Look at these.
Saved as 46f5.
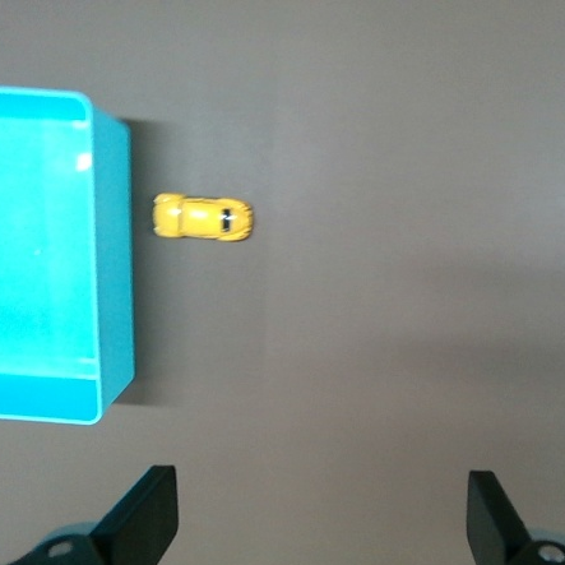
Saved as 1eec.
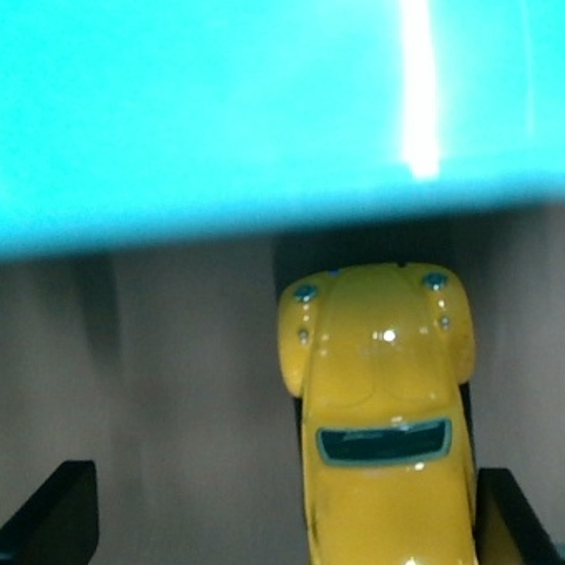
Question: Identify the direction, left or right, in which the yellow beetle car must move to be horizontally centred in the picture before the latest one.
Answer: Right

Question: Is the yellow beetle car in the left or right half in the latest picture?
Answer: Right

